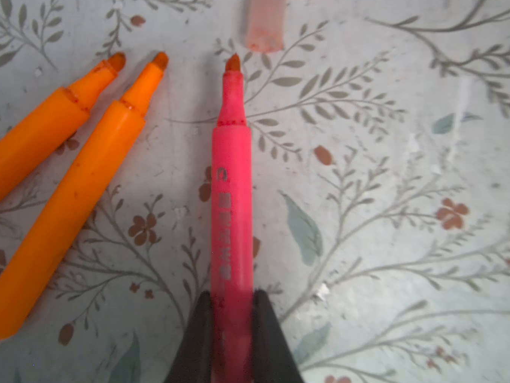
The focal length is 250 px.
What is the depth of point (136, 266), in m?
0.106
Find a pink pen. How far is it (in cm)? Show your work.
Position in the image: (232, 202)
Edges: (212, 220), (251, 220)
Apparent size = 251 - 212 = 39 px
Physical size: about 1.4 cm
Depth = focal length * physical size / apparent size = 250 * 1.4 / 39 = 9.0 cm
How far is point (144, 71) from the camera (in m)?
0.101
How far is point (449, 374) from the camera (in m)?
0.108
